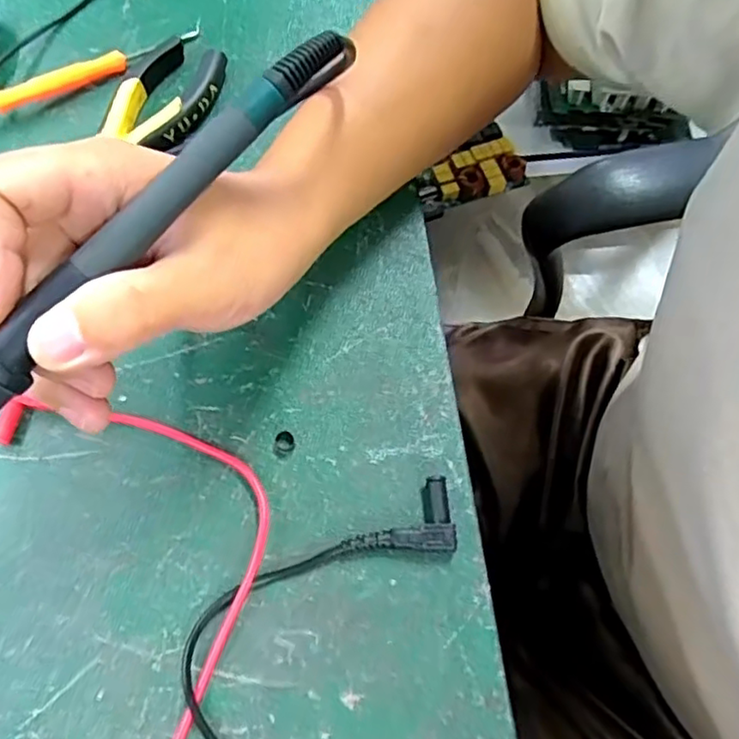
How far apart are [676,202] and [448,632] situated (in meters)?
0.351

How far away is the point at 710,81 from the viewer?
27.5 centimetres

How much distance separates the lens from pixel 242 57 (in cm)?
35.9

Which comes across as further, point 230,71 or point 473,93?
point 230,71

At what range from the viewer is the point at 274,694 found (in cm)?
25.4

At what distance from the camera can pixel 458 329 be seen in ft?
1.852

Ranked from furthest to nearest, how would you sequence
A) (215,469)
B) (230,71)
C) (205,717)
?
(230,71) → (215,469) → (205,717)

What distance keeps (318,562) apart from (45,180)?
0.180m

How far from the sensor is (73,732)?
0.245 meters

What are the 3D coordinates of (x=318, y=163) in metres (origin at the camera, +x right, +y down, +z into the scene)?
(-0.023, -0.086, 0.256)

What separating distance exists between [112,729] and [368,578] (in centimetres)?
11.3

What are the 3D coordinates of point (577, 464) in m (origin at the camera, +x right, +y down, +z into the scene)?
(0.142, 0.064, 0.482)

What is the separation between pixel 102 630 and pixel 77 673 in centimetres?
1.7

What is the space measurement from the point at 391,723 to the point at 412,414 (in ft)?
0.394

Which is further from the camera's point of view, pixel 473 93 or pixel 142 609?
pixel 473 93

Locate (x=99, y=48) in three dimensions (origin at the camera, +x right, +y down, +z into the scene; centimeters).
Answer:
(-16.6, -19.6, 35.5)

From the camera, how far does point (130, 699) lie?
0.250 m

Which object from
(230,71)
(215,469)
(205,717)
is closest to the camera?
(205,717)

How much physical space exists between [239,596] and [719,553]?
211mm

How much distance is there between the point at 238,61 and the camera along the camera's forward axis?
0.358 metres

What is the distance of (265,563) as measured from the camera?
0.268 m

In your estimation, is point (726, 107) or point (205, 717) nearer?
point (205, 717)

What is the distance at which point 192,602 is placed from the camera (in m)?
0.263
